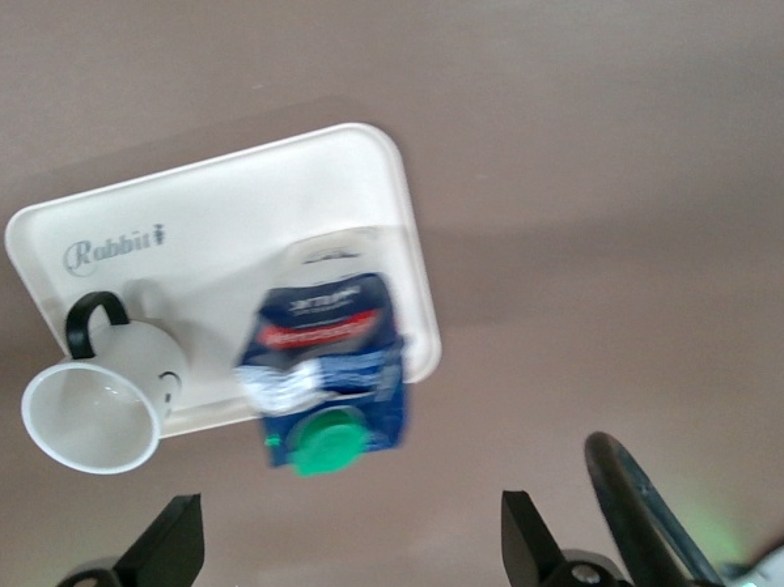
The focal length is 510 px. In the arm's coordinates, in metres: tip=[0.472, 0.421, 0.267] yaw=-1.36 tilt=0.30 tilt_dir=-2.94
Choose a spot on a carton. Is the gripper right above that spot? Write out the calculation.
Carton: at (331, 373)
Spot straight below the gripper: (359, 390)
Error right in the picture ≈ -0.011 m
Error up in the picture ≈ 0.011 m
Picture right, in the arm's axes = (cos(yaw), sin(yaw)) = (cos(-1.36), sin(-1.36)) = (0.209, -0.978)
Picture up, in the arm's axes = (-sin(yaw), cos(yaw)) = (0.978, 0.209)
Move = error right × picture right + error up × picture up = -0.011 × (0.209, -0.978) + 0.011 × (0.978, 0.209) = (0.008, 0.013) m
Target = tip + move = (0.472, 0.421) + (0.008, 0.013) = (0.480, 0.434) m
Length of the move = √(0.008² + 0.013²) = 0.015 m
Lined up (within 0.02 m)? 0.015 < 0.02, so yes
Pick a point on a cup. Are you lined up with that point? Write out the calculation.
Cup: at (96, 412)
Spot straight below the gripper: (359, 390)
Error right in the picture ≈ -0.222 m
Error up in the picture ≈ -0.113 m
Picture right, in the arm's axes = (cos(yaw), sin(yaw)) = (cos(-1.36), sin(-1.36)) = (0.209, -0.978)
Picture up, in the arm's axes = (-sin(yaw), cos(yaw)) = (0.978, 0.209)
Move = error right × picture right + error up × picture up = -0.222 × (0.209, -0.978) + (-0.113) × (0.978, 0.209) = (-0.157, 0.193) m
Target = tip + move = (0.472, 0.421) + (-0.157, 0.193) = (0.315, 0.614) m
Length of the move = √((-0.157)² + 0.193²) = 0.249 m
Lined up (within 0.02 m)? 0.249 ≥ 0.02, so no
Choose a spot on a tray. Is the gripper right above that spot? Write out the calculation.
Tray: at (227, 216)
Spot straight below the gripper: (359, 390)
Error right in the picture ≈ -0.106 m
Error up in the picture ≈ 0.036 m
Picture right, in the arm's axes = (cos(yaw), sin(yaw)) = (cos(-1.36), sin(-1.36)) = (0.209, -0.978)
Picture up, in the arm's axes = (-sin(yaw), cos(yaw)) = (0.978, 0.209)
Move = error right × picture right + error up × picture up = -0.106 × (0.209, -0.978) + 0.036 × (0.978, 0.209) = (0.013, 0.111) m
Target = tip + move = (0.472, 0.421) + (0.013, 0.111) = (0.485, 0.532) m
Length of the move = √(0.013² + 0.111²) = 0.112 m
Lined up (within 0.02 m)? 0.112 ≥ 0.02, so no
